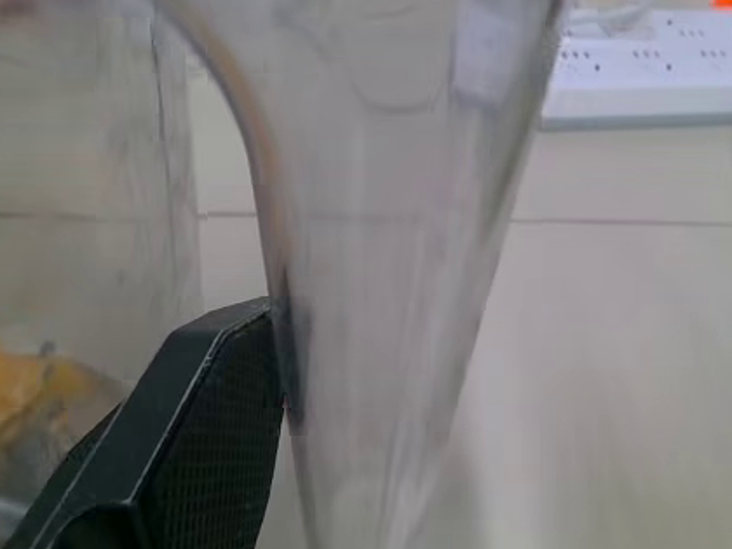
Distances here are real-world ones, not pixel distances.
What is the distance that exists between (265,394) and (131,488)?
0.029 meters

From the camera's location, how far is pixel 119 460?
61 millimetres

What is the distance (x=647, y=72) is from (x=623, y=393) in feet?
0.667

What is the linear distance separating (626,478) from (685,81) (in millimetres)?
238

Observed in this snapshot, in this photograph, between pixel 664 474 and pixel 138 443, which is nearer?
pixel 138 443

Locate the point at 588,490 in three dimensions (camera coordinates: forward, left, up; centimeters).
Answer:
(19.8, -6.6, -6.4)

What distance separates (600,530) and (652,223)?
0.150m

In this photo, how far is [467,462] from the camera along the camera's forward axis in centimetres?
20.0

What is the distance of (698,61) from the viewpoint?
368 millimetres

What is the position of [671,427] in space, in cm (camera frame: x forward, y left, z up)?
(21.6, -10.0, -5.0)

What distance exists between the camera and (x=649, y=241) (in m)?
0.283

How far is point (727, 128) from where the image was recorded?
1.173 feet

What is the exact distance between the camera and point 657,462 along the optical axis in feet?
0.678

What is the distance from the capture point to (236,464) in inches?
2.99

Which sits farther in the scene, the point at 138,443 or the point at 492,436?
the point at 492,436

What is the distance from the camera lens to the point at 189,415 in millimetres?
66

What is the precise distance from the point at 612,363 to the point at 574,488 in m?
0.054

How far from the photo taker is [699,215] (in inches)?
11.77

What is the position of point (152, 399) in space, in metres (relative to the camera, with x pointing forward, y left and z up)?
(0.067, 0.020, -0.012)

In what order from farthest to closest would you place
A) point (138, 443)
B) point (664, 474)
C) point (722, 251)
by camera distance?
point (722, 251) → point (664, 474) → point (138, 443)

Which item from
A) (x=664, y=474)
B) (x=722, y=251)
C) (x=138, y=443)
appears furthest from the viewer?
(x=722, y=251)

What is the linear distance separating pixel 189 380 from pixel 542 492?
0.155m
